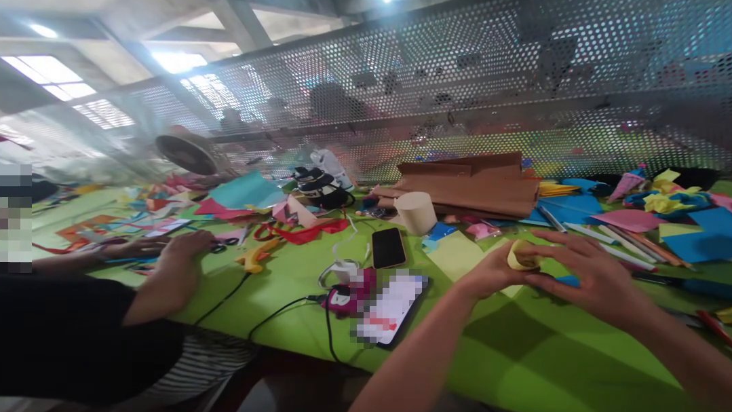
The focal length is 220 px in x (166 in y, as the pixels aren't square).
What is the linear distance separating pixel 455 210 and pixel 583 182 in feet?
1.210

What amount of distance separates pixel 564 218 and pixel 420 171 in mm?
440

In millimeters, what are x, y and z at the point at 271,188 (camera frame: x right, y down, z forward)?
(-365, -90, 1061)

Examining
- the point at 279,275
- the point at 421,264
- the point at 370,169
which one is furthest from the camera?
the point at 370,169

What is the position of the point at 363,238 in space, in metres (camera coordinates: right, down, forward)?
(-0.002, 0.113, 0.581)

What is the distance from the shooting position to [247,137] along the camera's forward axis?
93.5 cm

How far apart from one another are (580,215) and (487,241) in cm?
24.5

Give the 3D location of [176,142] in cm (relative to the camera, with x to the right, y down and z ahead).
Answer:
(-57.6, -26.8, 93.6)

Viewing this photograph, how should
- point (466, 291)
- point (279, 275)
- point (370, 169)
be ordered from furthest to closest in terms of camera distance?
point (370, 169)
point (279, 275)
point (466, 291)

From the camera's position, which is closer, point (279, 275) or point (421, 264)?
point (421, 264)

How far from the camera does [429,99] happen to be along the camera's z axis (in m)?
5.659

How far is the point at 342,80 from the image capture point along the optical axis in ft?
11.542

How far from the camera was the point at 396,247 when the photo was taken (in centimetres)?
49.3

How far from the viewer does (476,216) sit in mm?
459

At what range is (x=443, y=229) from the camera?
0.479 meters

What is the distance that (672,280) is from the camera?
203 mm

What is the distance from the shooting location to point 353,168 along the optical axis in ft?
3.103

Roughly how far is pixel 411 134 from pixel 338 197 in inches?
39.93

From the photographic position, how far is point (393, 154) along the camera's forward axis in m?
1.099

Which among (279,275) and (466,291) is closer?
(466,291)

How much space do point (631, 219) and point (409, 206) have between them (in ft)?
1.559

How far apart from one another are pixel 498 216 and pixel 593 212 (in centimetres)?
22.4

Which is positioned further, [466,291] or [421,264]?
[421,264]
